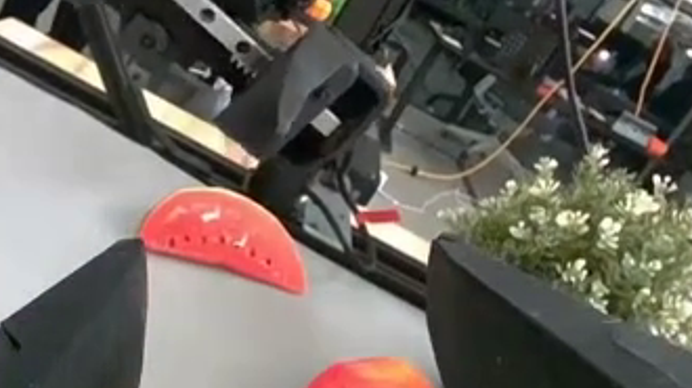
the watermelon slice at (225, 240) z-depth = 52.8 centimeters.
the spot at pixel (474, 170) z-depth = 432.5 centimeters.
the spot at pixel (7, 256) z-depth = 40.3 centimeters.
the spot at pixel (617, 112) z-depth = 426.1 centimeters.
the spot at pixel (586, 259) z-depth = 45.5 centimeters.
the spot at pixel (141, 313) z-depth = 9.5 centimeters.
